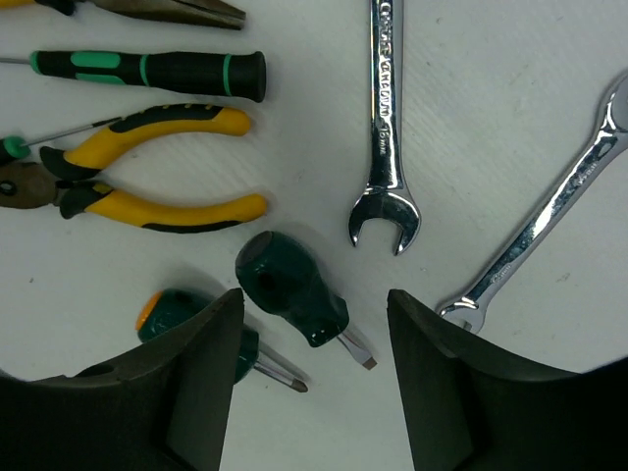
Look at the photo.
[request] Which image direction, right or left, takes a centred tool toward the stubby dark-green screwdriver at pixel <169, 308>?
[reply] left
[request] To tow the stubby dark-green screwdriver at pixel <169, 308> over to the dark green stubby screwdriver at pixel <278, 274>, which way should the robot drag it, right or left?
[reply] right
